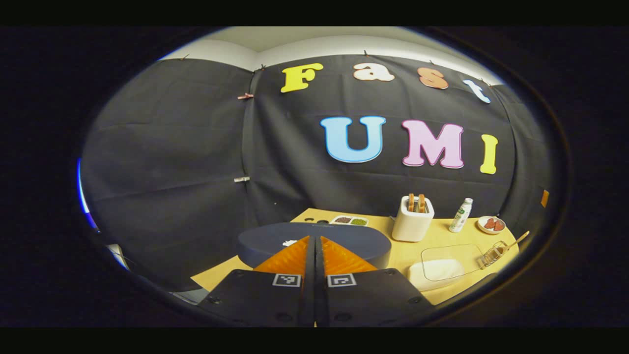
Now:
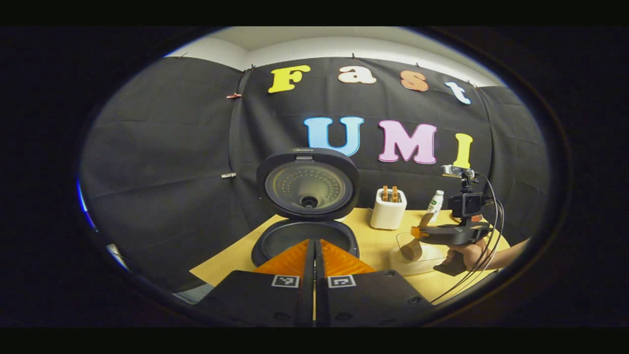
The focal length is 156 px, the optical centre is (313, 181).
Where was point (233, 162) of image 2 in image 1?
[246, 166]
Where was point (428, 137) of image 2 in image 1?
[455, 139]
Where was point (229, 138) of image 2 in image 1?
[242, 141]
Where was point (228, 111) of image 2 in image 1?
[240, 113]
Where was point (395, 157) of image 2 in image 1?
[420, 161]
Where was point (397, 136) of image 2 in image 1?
[422, 138]
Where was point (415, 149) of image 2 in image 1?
[442, 152]
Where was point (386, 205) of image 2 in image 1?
[412, 216]
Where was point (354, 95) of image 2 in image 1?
[372, 93]
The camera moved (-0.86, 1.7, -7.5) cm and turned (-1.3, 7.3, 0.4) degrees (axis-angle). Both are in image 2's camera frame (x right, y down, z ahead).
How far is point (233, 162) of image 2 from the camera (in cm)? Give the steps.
Same point in image 1: (246, 166)
Lens distortion: too large to triangulate
Depth by eye: about 102.6 cm
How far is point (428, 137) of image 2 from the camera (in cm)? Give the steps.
Same point in image 1: (455, 139)
Lens distortion: too large to triangulate
Depth by eye: about 68.7 cm
